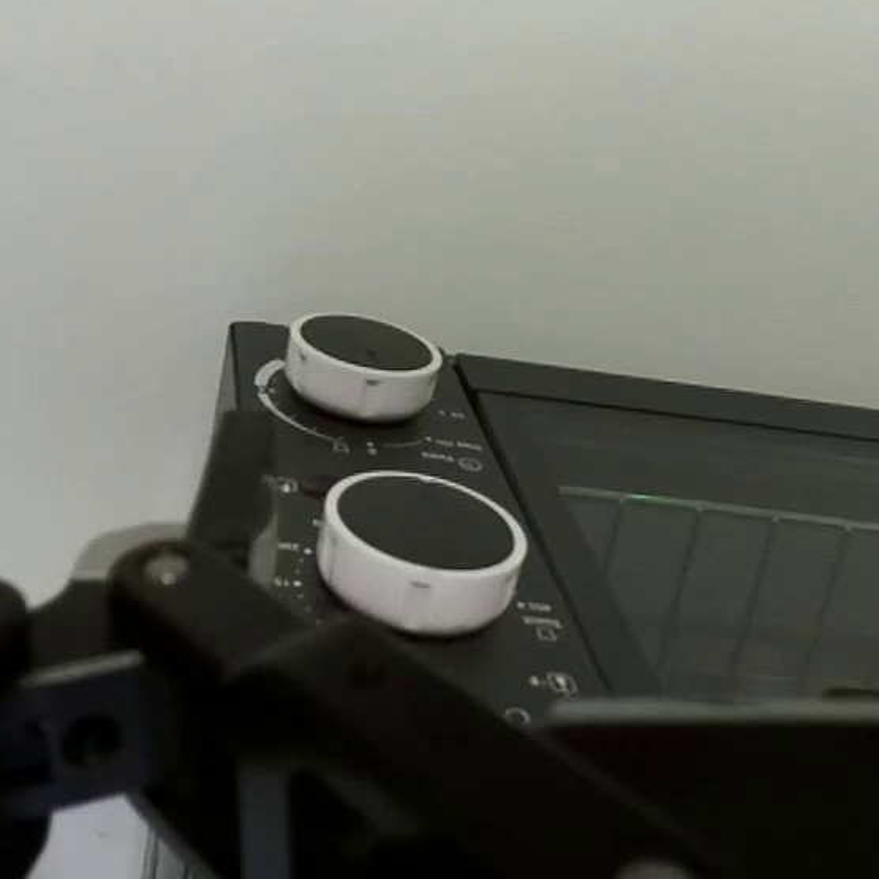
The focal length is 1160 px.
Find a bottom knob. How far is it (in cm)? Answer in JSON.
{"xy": [419, 541], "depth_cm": 22.5}
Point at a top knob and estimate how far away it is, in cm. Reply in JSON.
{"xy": [362, 367], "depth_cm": 29.3}
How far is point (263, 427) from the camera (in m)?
0.150
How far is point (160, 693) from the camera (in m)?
0.112
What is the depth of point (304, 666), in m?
0.092
